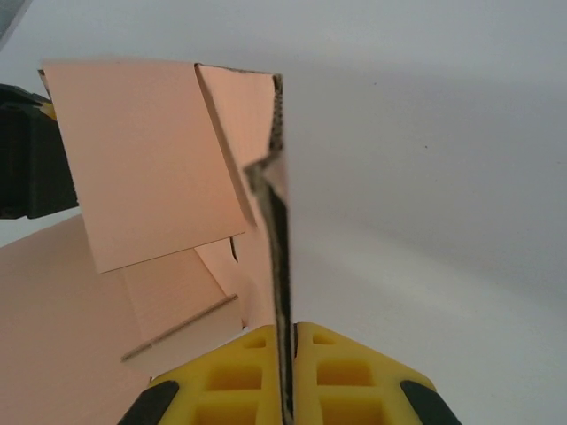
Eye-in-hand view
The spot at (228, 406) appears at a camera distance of 5.9 cm.
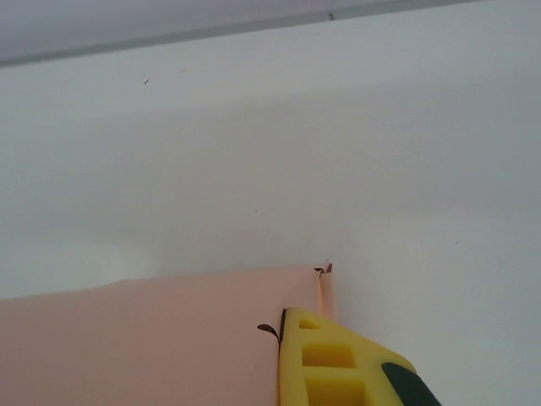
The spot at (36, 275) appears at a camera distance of 30.1 cm.
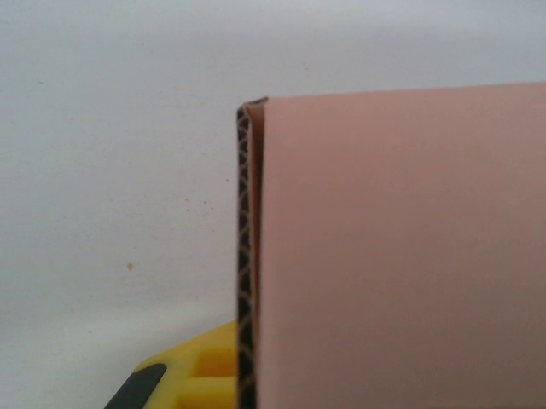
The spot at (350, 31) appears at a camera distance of 27.8 cm.
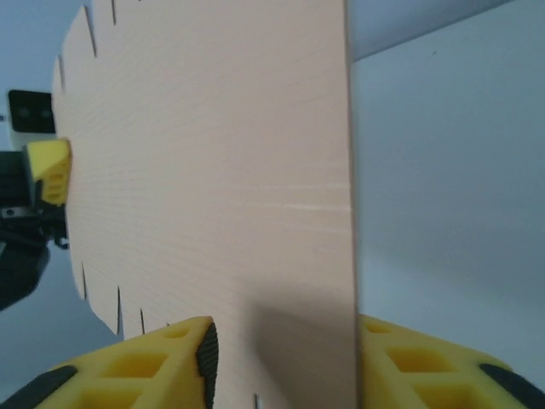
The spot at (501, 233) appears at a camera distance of 29.1 cm.
